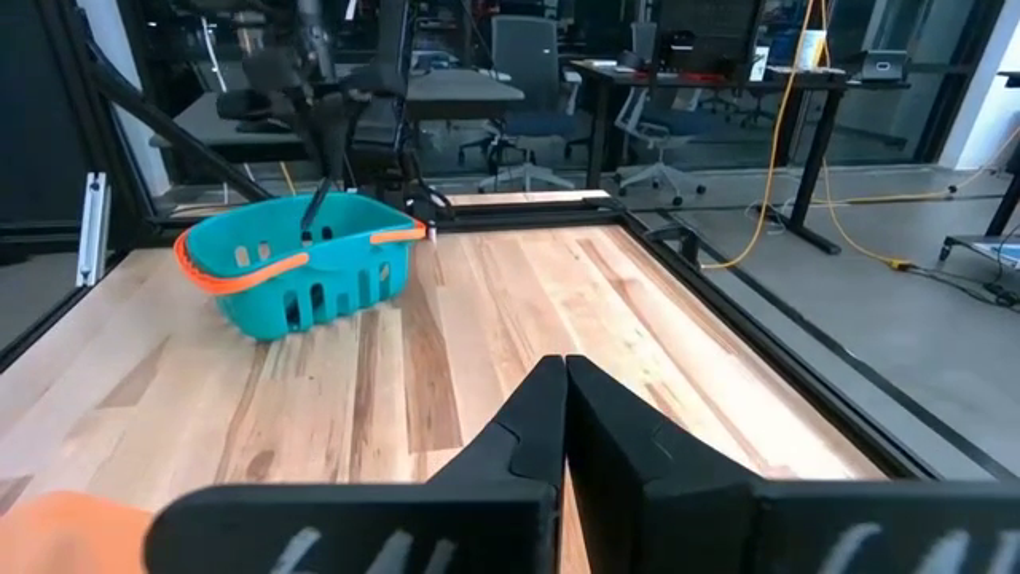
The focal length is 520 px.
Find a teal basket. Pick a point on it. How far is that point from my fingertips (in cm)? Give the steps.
Where the fingertips would meet: pixel (567, 375), depth ≈ 10.9 cm
Teal basket: pixel (292, 278), depth ≈ 49.5 cm
Ahead = object depth - fingertip depth = 49.5 - 10.9 = 38.6 cm
Right of the fingertips ≈ -22.7 cm
Down from the fingertips ≈ -2.8 cm
Straight-line distance = √(ahead² + right² + down²) = √(38.6² + (-22.7)² + (-2.8)²) = 44.9 cm
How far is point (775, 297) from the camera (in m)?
2.401
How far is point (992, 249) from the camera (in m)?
2.808
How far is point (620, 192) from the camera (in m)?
3.579
